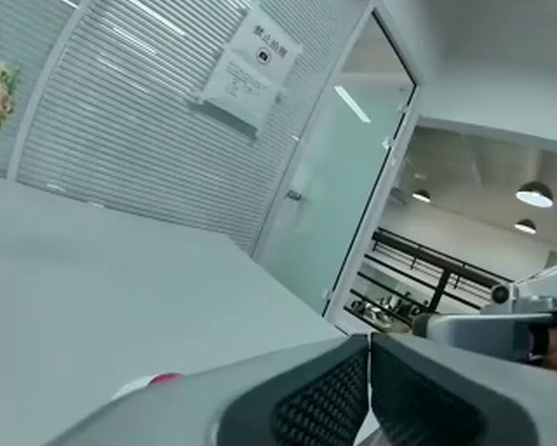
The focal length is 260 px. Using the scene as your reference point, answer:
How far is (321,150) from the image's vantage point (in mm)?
1711

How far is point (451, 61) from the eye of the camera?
1.90 metres

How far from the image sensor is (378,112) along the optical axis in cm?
188.4

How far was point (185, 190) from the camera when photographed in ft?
3.79

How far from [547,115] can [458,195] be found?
3587 millimetres

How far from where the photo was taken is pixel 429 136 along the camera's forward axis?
394.9cm

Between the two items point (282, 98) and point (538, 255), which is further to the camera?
point (538, 255)

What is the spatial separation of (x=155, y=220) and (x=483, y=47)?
2940 mm

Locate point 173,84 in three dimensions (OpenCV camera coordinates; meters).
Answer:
(-0.432, -0.513, 0.976)

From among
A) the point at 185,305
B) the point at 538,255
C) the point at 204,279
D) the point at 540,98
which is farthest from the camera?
the point at 538,255

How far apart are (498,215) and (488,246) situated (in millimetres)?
669

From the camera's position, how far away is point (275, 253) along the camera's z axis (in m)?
1.85

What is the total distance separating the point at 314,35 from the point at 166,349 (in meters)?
1.46

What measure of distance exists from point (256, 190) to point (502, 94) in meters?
2.10

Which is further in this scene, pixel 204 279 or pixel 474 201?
pixel 474 201

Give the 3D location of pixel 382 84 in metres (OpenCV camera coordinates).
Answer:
(0.753, -1.106, 1.791)

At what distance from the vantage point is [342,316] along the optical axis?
2237 millimetres

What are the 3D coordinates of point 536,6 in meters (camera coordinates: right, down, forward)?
(2.099, -2.008, 1.114)

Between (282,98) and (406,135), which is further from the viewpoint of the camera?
(406,135)

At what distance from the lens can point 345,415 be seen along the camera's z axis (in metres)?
0.09

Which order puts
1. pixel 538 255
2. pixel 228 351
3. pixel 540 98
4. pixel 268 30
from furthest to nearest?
pixel 538 255 → pixel 540 98 → pixel 268 30 → pixel 228 351

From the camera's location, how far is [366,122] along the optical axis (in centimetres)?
185.6

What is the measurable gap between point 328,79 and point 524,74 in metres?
1.80
